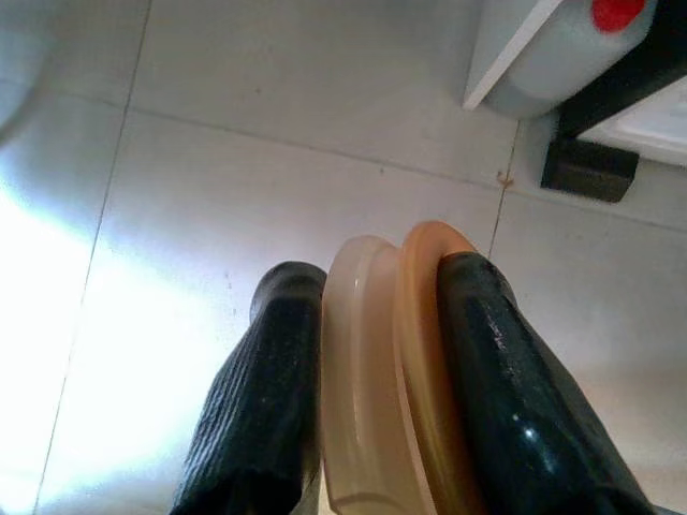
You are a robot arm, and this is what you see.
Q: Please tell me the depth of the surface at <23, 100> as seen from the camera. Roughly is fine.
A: I'd say 64 cm.
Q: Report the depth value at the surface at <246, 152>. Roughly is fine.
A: It's 63 cm away.
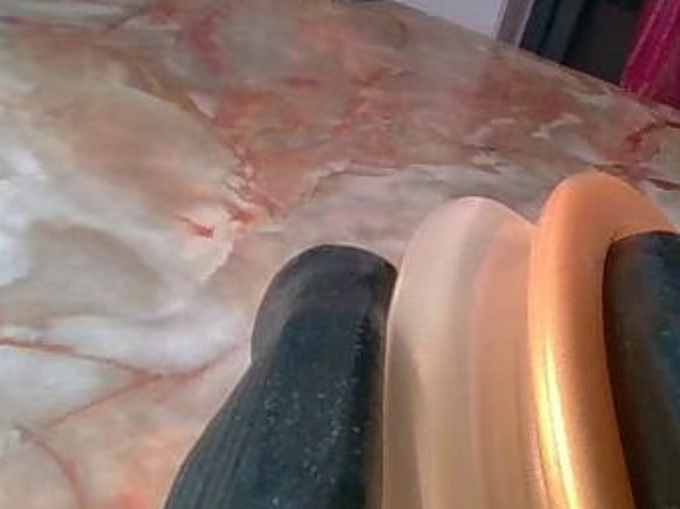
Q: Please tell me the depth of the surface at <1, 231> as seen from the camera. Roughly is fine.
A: I'd say 32 cm.
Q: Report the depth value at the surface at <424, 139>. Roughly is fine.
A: It's 49 cm away.
